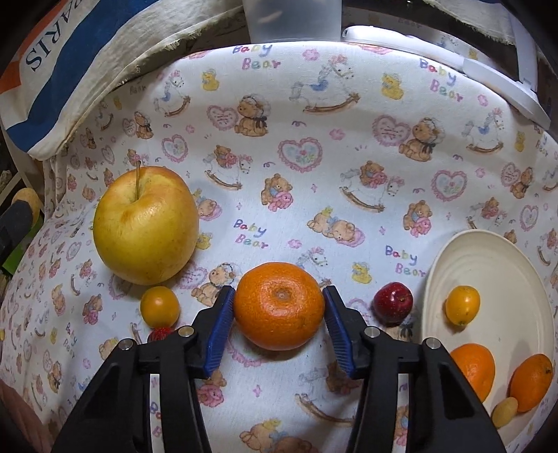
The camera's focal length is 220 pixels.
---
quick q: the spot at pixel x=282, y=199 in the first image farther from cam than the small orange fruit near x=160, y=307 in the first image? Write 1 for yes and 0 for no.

1

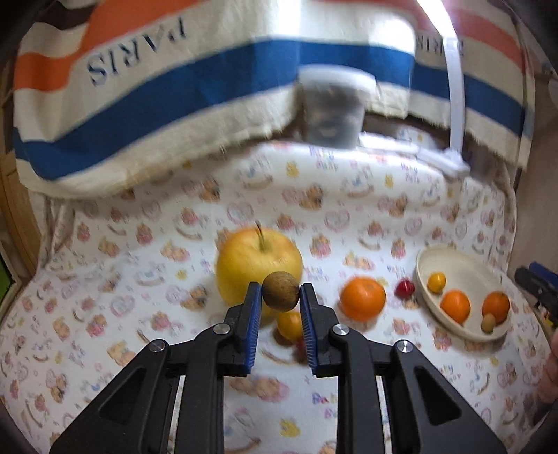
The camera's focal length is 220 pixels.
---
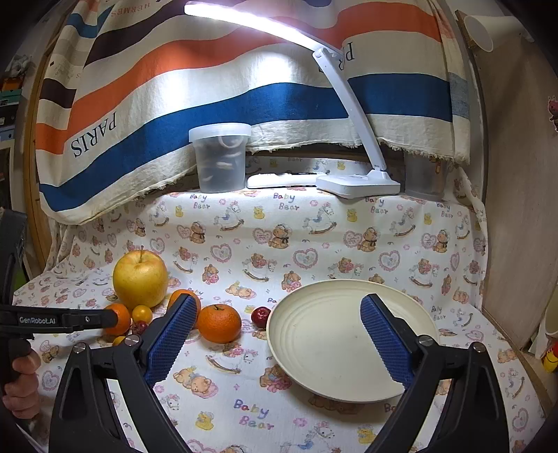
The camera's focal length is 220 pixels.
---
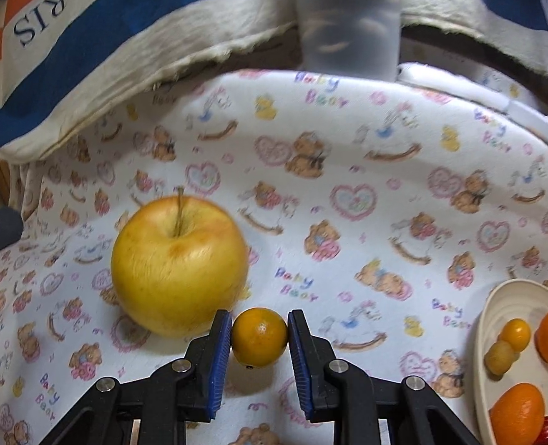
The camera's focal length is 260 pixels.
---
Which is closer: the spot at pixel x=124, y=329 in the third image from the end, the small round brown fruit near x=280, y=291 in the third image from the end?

The small round brown fruit near x=280, y=291 in the third image from the end

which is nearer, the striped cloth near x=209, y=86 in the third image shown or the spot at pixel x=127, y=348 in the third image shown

The spot at pixel x=127, y=348 in the third image shown

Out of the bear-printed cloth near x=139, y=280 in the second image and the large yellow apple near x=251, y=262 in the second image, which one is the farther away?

The bear-printed cloth

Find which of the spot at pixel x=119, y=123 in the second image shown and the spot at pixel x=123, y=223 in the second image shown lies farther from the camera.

The spot at pixel x=123, y=223 in the second image shown

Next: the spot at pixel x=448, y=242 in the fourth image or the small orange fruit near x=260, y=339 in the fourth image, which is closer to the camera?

The small orange fruit near x=260, y=339 in the fourth image

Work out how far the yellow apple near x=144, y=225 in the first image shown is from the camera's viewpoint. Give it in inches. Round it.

4 inches

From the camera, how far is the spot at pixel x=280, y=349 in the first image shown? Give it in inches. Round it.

4 inches

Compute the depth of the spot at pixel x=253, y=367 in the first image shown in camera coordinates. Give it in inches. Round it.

4 inches

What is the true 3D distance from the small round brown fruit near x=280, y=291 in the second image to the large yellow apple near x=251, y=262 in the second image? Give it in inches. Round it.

3 inches

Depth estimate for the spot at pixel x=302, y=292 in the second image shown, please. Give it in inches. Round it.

4 inches

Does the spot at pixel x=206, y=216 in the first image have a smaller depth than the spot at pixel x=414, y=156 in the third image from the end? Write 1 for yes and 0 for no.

1

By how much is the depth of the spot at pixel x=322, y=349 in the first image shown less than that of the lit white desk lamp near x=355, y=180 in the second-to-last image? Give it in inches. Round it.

7 inches

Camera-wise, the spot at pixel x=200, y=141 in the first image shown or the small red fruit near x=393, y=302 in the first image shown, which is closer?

The small red fruit near x=393, y=302 in the first image shown

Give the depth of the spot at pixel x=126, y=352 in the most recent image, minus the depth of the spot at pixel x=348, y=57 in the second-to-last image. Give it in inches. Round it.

-4 inches

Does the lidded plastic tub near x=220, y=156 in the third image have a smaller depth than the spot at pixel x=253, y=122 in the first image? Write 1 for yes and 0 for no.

0

